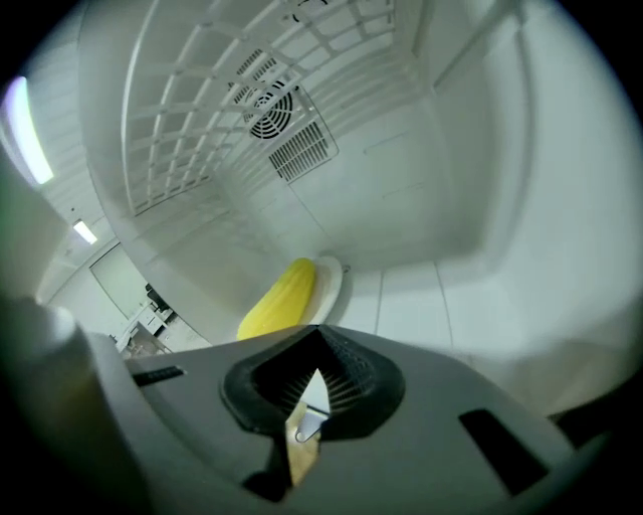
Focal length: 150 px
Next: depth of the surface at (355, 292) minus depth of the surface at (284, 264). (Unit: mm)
-146

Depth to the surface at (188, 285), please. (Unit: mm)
191

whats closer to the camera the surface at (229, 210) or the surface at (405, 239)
surface at (405, 239)

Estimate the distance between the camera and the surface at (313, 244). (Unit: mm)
268

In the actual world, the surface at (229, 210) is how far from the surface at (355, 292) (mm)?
273

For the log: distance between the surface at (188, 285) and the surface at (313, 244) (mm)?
219

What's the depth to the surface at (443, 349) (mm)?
87

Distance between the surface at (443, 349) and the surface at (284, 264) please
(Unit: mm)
305

